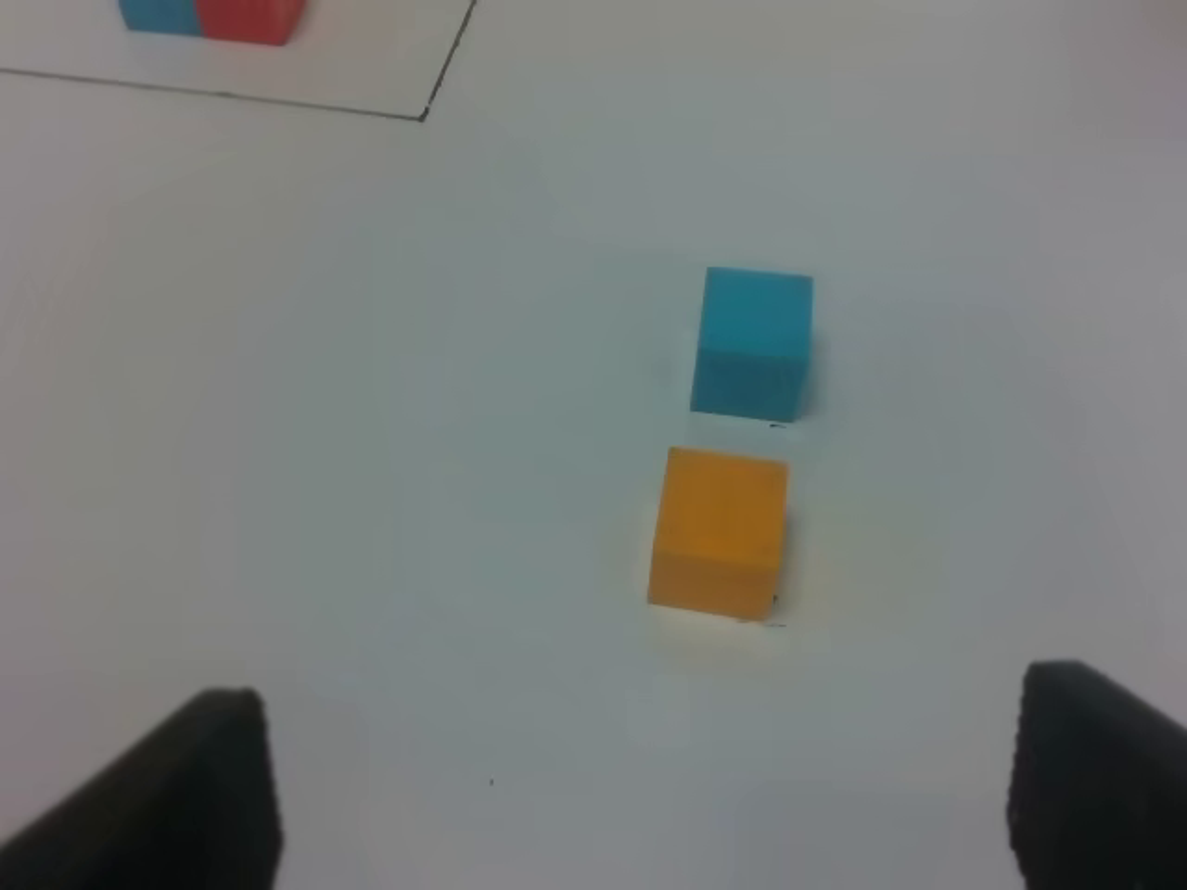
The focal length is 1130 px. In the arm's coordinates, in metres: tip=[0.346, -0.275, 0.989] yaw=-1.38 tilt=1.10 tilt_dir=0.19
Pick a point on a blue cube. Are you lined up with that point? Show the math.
Blue cube: at (753, 340)
Going straight down, the gripper lands: below the image
Offset right in the image ≈ 0.060 m
Offset up in the image ≈ 0.228 m
Image right, in the arm's axes = (cos(yaw), sin(yaw)) = (cos(-1.38), sin(-1.38)) = (0.190, -0.982)
Image up, in the arm's axes = (-sin(yaw), cos(yaw)) = (0.982, 0.190)
Move = offset right × image right + offset up × image up = 0.060 × (0.190, -0.982) + 0.228 × (0.982, 0.190) = (0.235, -0.016) m
New position = tip + move = (0.346, -0.275) + (0.235, -0.016) = (0.581, -0.291) m
Distance to move = √(0.235² + (-0.016)²) = 0.236 m
Lined up (within 0.02 m)? 0.236 ≥ 0.02, so no
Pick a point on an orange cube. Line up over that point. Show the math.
Orange cube: at (718, 529)
Going straight down, the gripper lands: below the image
Offset right in the image ≈ 0.042 m
Offset up in the image ≈ 0.152 m
Image right, in the arm's axes = (cos(yaw), sin(yaw)) = (cos(-1.38), sin(-1.38)) = (0.190, -0.982)
Image up, in the arm's axes = (-sin(yaw), cos(yaw)) = (0.982, 0.190)
Move = offset right × image right + offset up × image up = 0.042 × (0.190, -0.982) + 0.152 × (0.982, 0.190) = (0.157, -0.012) m
New position = tip + move = (0.346, -0.275) + (0.157, -0.012) = (0.503, -0.287) m
Distance to move = √(0.157² + (-0.012)²) = 0.157 m
Lined up to begin with (within 0.02 m)? 0.157 ≥ 0.02, so no
